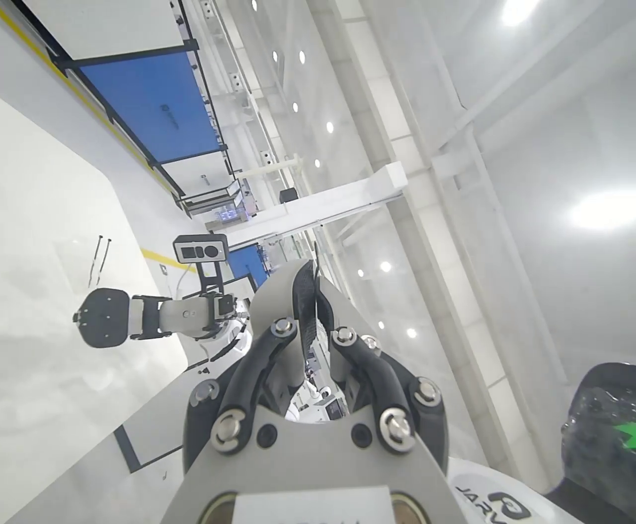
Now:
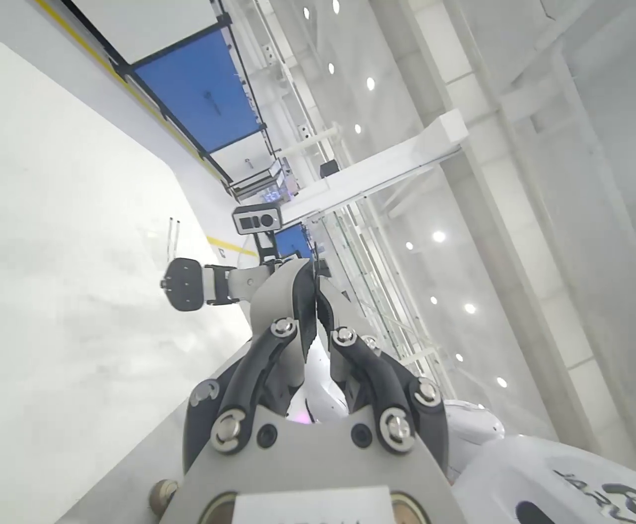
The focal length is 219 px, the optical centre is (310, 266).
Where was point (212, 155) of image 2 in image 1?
[164, 165]
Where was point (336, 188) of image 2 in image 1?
[294, 214]
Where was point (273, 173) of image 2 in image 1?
[231, 193]
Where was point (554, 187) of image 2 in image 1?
[470, 233]
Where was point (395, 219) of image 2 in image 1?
[348, 247]
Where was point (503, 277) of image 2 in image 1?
[436, 306]
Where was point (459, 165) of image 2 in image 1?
[401, 207]
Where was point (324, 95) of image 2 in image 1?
[288, 129]
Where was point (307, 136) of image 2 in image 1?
[269, 162]
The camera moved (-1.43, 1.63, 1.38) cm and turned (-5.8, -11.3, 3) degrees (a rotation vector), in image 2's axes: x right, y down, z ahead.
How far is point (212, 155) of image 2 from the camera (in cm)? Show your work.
Match in image 1: (164, 165)
Lens distortion: small
With the camera's turn undone = (164, 165) rotated by (5.8, 11.3, -3) degrees = (209, 156)
Shift in x = 209 − 212 = -3 px, too small to triangulate
Depth ≈ 259.5 cm
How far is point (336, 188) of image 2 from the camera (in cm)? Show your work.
Match in image 1: (294, 214)
Lens distortion: small
With the camera's turn undone = (294, 214) rotated by (5.8, 11.3, -3) degrees = (334, 189)
Shift in x = 334 − 336 = -2 px, too small to triangulate
Depth ≈ 291.2 cm
